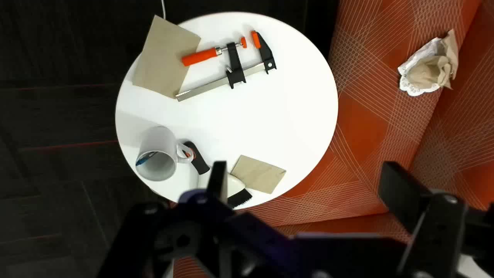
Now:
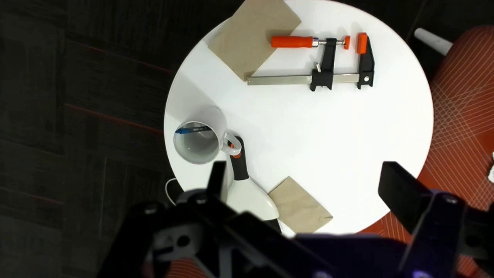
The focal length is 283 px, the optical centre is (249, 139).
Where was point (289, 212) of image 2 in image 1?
[252, 180]
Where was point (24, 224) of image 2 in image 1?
[34, 264]
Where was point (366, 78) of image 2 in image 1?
[269, 65]
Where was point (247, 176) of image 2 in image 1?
[208, 167]
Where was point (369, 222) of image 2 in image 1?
[317, 161]
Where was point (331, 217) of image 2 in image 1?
[284, 171]
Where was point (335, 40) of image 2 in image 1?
[233, 44]
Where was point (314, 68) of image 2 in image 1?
[226, 70]
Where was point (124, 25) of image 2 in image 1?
[41, 57]
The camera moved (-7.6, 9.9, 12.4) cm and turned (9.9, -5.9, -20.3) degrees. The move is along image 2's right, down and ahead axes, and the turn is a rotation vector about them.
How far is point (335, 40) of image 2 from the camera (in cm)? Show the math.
Same point in image 1: (233, 44)
Lens distortion: small
Without the rotation = (233, 44) rotated by (-9.9, 5.9, 20.3) degrees = (286, 100)
Shift in y = 100 - 40 = 60 px
Pixels from centre = 100 - 139 = -39 px
Depth = (focal length * move down - pixels from centre * move ahead) / shift = (283 * 9.9 - (-39) * 12.4) / 60 = (2801.7 - (-483.6)) / 60 = 3285.3 / 60 = 54.8 cm
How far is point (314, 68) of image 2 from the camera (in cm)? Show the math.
Same point in image 1: (226, 70)
Lens distortion: small
Without the rotation = (226, 70) rotated by (-9.9, 5.9, 20.3) degrees = (271, 121)
Shift in y = 121 - 68 = 53 px
Pixels from centre = 121 - 139 = -18 px
Depth = (focal length * move down - pixels from centre * move ahead) / shift = (283 * 9.9 - (-18) * 12.4) / 53 = (2801.7 - (-223.2)) / 53 = 3024.9 / 53 = 57.1 cm
